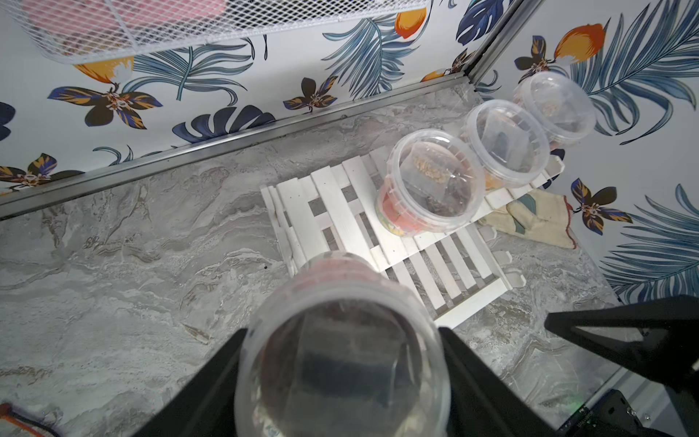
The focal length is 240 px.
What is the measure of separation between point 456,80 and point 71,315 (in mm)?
970

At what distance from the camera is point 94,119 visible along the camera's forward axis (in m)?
0.39

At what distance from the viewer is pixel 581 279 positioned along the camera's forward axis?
55.6 cm

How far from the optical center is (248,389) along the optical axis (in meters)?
0.07

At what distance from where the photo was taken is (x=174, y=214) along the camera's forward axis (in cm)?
45.3

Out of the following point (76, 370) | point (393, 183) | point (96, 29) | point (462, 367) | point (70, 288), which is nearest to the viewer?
point (462, 367)

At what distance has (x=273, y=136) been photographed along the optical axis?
544 mm

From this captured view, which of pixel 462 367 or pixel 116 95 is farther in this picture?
pixel 116 95

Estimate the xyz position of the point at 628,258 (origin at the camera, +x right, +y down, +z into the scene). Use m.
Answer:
(0.666, 0.118, 0.573)

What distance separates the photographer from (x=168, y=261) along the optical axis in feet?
1.40

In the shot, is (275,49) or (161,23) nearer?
(161,23)

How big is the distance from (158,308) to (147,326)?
0.088ft

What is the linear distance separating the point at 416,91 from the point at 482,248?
45.6cm

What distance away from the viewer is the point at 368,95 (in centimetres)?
64.4

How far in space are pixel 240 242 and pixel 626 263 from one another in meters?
0.87

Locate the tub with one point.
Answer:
(342, 378)

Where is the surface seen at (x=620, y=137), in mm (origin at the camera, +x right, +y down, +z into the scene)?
(592, -134, 522)

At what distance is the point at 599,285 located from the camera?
0.56m
